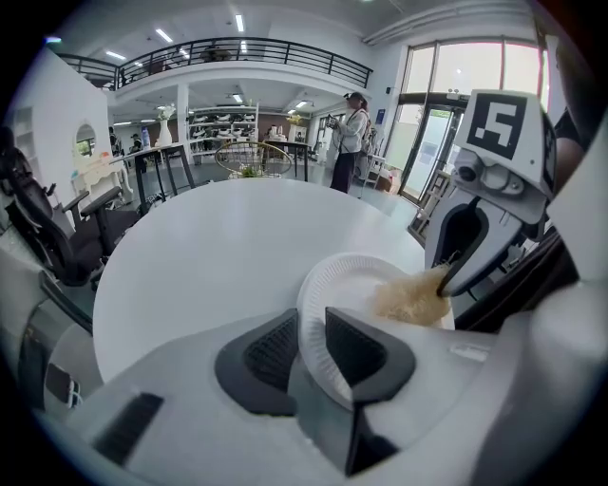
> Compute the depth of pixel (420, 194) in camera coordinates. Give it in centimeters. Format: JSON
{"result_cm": 250.5}
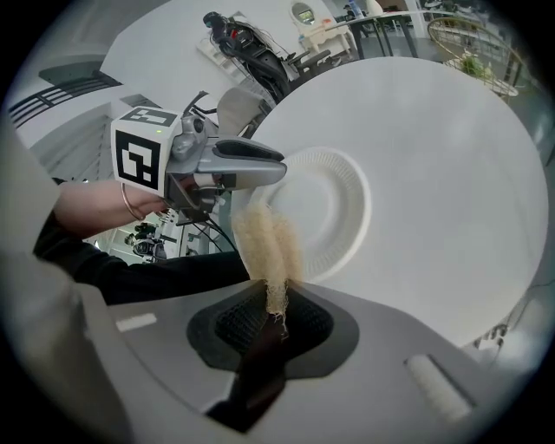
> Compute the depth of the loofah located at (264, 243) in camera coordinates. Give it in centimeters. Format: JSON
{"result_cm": 11.5}
